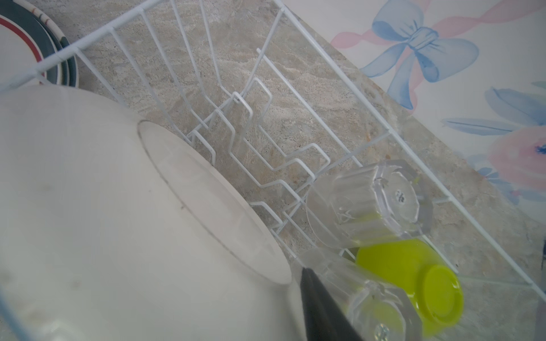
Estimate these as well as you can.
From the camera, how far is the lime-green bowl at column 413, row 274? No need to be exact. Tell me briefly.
Approximately 20 cm.
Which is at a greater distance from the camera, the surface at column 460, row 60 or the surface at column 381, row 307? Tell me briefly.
I'd go with the surface at column 460, row 60.
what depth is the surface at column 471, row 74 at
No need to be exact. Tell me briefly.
That's 27 cm.
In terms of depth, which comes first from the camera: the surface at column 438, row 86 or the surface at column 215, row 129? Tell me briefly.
The surface at column 215, row 129 is the nearer one.
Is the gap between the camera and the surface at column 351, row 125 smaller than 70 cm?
yes
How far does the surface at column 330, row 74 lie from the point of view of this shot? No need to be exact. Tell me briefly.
Roughly 32 cm.
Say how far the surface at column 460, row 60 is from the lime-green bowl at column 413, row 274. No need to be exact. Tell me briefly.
Straight line: 28 cm.
